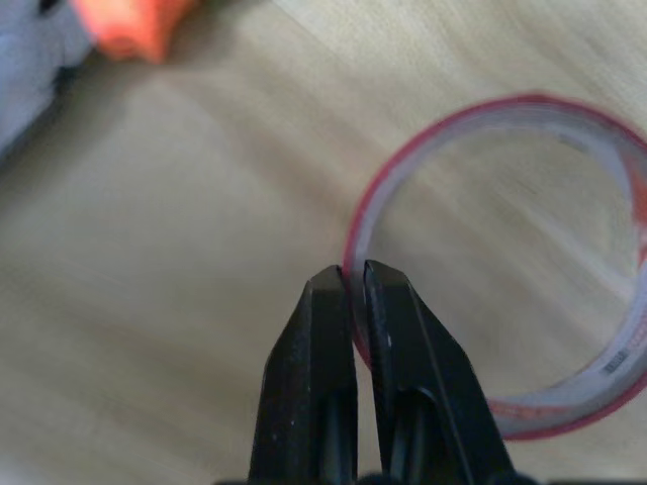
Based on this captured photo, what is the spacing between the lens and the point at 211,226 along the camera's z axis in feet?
0.335

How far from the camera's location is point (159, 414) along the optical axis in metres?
0.098

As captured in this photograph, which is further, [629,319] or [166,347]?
[629,319]

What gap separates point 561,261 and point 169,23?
0.411 ft

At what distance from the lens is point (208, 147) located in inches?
4.01

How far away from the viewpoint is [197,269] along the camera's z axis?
0.101 m

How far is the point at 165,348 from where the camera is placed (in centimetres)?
9.9

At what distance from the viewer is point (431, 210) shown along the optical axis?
112mm

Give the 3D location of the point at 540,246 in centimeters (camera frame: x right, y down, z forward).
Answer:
(6.6, 0.1, 11.8)

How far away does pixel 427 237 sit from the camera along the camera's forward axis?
0.112m

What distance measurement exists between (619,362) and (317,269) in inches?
3.65

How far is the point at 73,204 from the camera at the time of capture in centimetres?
9.5

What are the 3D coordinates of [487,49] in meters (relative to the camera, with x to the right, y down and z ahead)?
(0.049, -0.056, 0.114)

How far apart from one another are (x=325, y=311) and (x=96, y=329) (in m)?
0.059

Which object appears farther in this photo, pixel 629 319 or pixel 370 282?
pixel 629 319

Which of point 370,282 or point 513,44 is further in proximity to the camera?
point 513,44

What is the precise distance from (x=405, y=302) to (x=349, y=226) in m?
0.034

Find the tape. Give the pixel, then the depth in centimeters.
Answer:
[596,379], 10.9 centimeters
